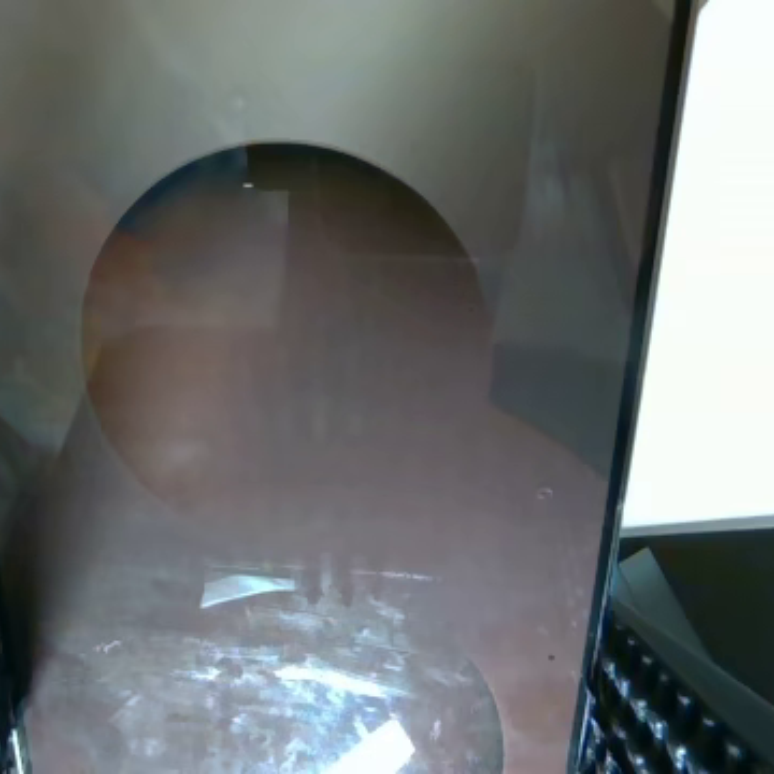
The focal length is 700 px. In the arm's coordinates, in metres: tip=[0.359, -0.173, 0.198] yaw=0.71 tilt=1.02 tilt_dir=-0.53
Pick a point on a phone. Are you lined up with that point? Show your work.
Phone: at (297, 431)
Where the gripper would land if lowered vertically: (305, 634)
Error right in the image ≈ 0.011 m
Error up in the image ≈ 0.019 m
Image right, in the arm's axes = (cos(yaw), sin(yaw)) = (cos(0.71), sin(0.71)) = (0.758, 0.652)
Image up, in the arm's axes = (-sin(yaw), cos(yaw)) = (-0.652, 0.758)
Move = error right × image right + error up × image up = 0.011 × (0.758, 0.652) + 0.019 × (-0.652, 0.758) = (-0.004, 0.022) m
Target = tip + move = (0.359, -0.173) + (-0.004, 0.022) = (0.355, -0.151) m
Distance to move = √((-0.004)² + 0.022²) = 0.022 m
Lined up (within 0.02 m)? 0.022 ≥ 0.02, so no
